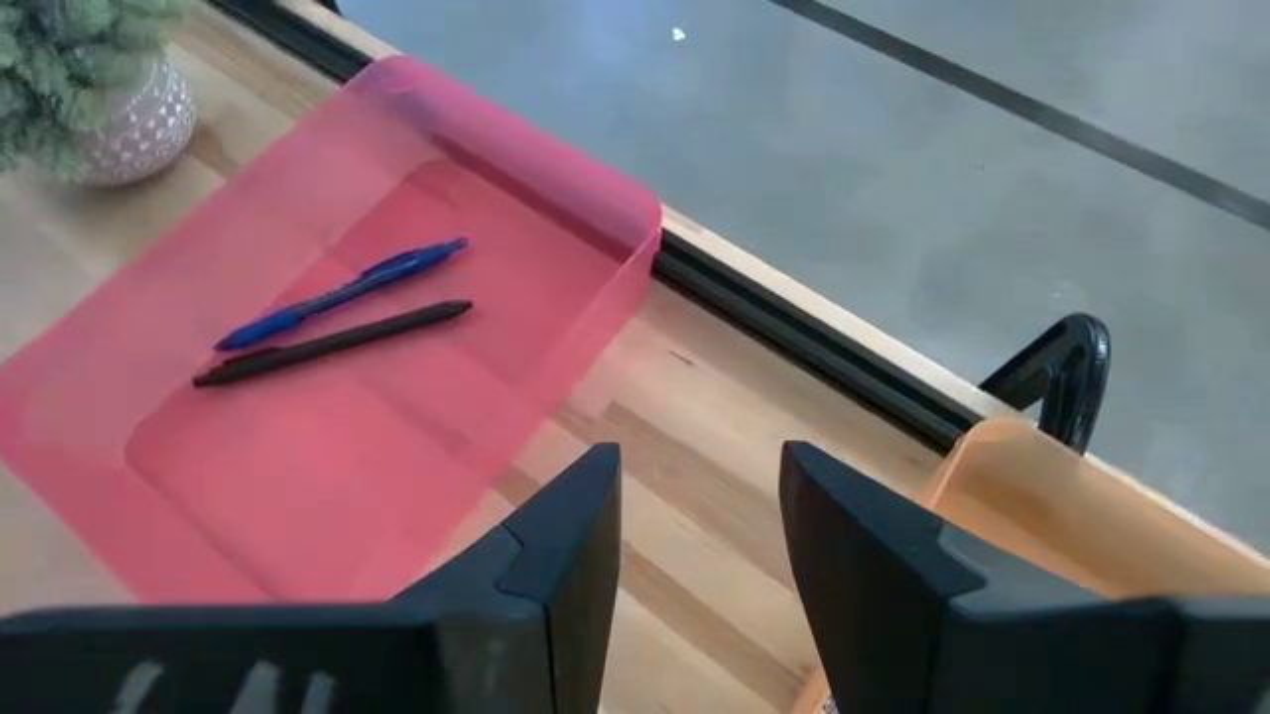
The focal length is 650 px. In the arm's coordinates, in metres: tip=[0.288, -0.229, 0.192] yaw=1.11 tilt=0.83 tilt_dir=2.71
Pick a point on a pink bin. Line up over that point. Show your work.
Pink bin: pixel (578, 189)
Where the gripper would land: (684, 604)
Error right in the image ≈ -0.053 m
Error up in the image ≈ 0.201 m
Image right, in the arm's axes = (cos(yaw), sin(yaw)) = (cos(1.11), sin(1.11)) = (0.445, 0.896)
Image up, in the arm's axes = (-sin(yaw), cos(yaw)) = (-0.896, 0.445)
Move = error right × image right + error up × image up = -0.053 × (0.445, 0.896) + 0.201 × (-0.896, 0.445) = (-0.204, 0.042) m
Target = tip + move = (0.288, -0.229) + (-0.204, 0.042) = (0.084, -0.187) m
Length of the move = √((-0.204)² + 0.042²) = 0.208 m
Lined up before the move (within 0.02 m)? 0.208 ≥ 0.02, so no
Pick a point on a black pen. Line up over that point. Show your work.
Black pen: pixel (328, 344)
Where the gripper would land: (684, 604)
Error right in the image ≈ -0.183 m
Error up in the image ≈ 0.125 m
Image right, in the arm's axes = (cos(yaw), sin(yaw)) = (cos(1.11), sin(1.11)) = (0.445, 0.896)
Image up, in the arm's axes = (-sin(yaw), cos(yaw)) = (-0.896, 0.445)
Move = error right × image right + error up × image up = -0.183 × (0.445, 0.896) + 0.125 × (-0.896, 0.445) = (-0.193, -0.108) m
Target = tip + move = (0.288, -0.229) + (-0.193, -0.108) = (0.095, -0.337) m
Length of the move = √((-0.193)² + (-0.108)²) = 0.221 m
Lined up before the move (within 0.02 m)? 0.221 ≥ 0.02, so no
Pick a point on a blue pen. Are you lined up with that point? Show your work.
Blue pen: pixel (348, 290)
Where the gripper would land: (684, 604)
Error right in the image ≈ -0.178 m
Error up in the image ≈ 0.156 m
Image right, in the arm's axes = (cos(yaw), sin(yaw)) = (cos(1.11), sin(1.11)) = (0.445, 0.896)
Image up, in the arm's axes = (-sin(yaw), cos(yaw)) = (-0.896, 0.445)
Move = error right × image right + error up × image up = -0.178 × (0.445, 0.896) + 0.156 × (-0.896, 0.445) = (-0.219, -0.090) m
Target = tip + move = (0.288, -0.229) + (-0.219, -0.090) = (0.069, -0.319) m
Length of the move = √((-0.219)² + (-0.090)²) = 0.237 m
Lined up (within 0.02 m)? 0.237 ≥ 0.02, so no
